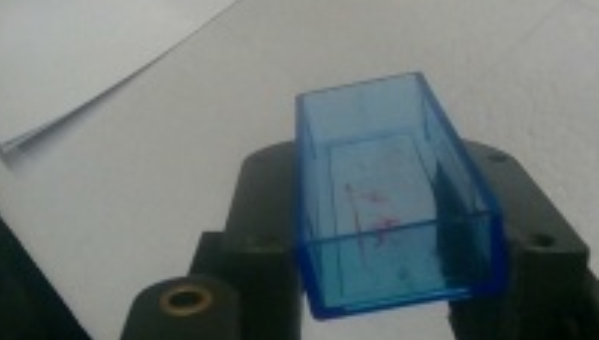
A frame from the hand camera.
Is the point at (x=194, y=332) in front of the point at (x=440, y=1), as seen from the camera?
Answer:
Yep.
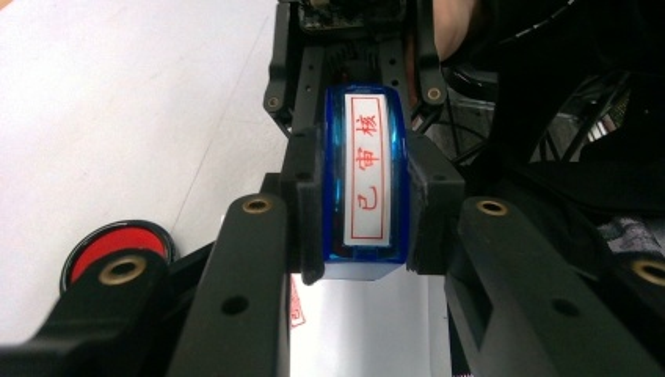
Is the point at (x=80, y=44) in front of the point at (x=204, y=313), as seen from the camera?
Answer:
Nope.
